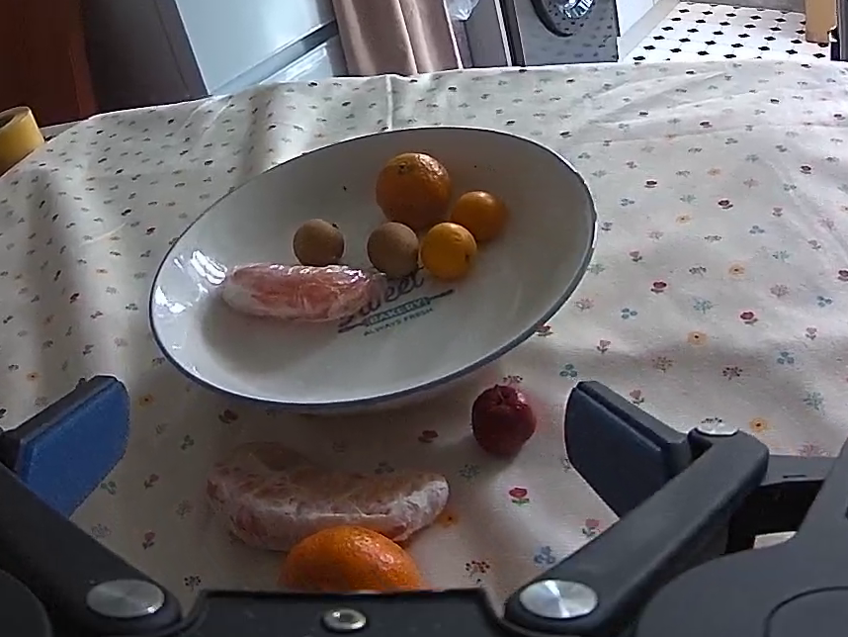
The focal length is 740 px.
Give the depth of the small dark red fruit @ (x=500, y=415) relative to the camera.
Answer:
Its depth is about 24.9 centimeters.
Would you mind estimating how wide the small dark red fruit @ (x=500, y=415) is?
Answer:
2.3 centimeters
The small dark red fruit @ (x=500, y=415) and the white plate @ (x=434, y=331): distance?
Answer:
They're about 7.0 centimeters apart.
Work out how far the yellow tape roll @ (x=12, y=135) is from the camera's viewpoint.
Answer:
Maybe 62.7 centimeters.
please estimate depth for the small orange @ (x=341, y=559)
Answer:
Close to 19.2 centimeters.
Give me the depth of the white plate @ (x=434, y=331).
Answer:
It's about 31.4 centimeters away.
